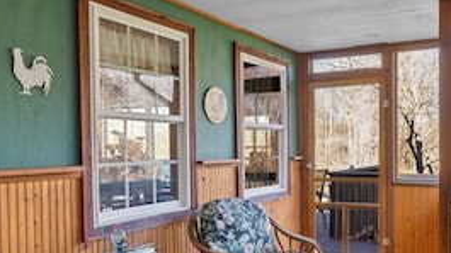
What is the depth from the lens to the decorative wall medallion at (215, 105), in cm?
428.1
